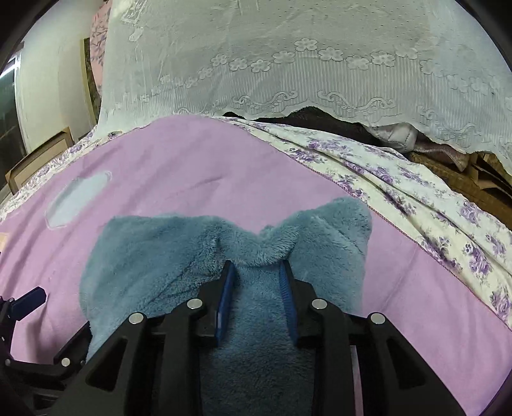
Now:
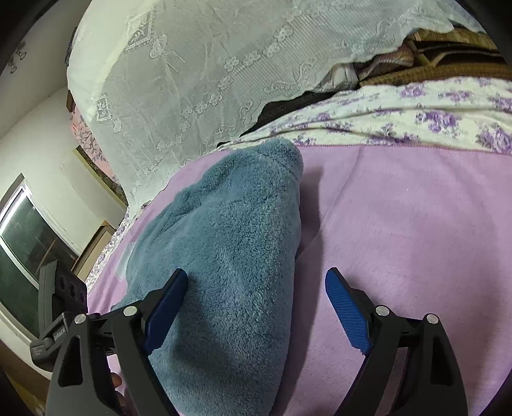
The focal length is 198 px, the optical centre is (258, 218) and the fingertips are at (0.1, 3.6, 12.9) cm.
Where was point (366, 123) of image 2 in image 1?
[427, 220]
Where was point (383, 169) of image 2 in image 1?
[428, 288]
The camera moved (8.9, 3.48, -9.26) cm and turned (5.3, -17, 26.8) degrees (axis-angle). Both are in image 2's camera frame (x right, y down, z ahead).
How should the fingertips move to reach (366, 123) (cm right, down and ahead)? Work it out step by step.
In image 1: (427, 220)
Lens distortion: too large to triangulate
Estimated depth: about 20.6 cm
Right of the camera: about 14.0 cm
Down from the camera: about -12.2 cm
Offset = (right, down, depth) - fingertips = (14.0, -12.2, 20.6) - (0.1, 3.6, 12.9) = (13.9, -15.8, 7.7) cm
Would the fingertips close on that exact spot? no
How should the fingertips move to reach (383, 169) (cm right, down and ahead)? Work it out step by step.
In image 1: (428, 288)
Lens distortion: too large to triangulate
Estimated depth: about 16.0 cm
Right of the camera: about 12.1 cm
Down from the camera: about -4.7 cm
Offset = (right, down, depth) - fingertips = (12.1, -4.7, 16.0) - (0.1, 3.6, 12.9) = (12.0, -8.3, 3.1) cm
Would the fingertips close on that exact spot? no
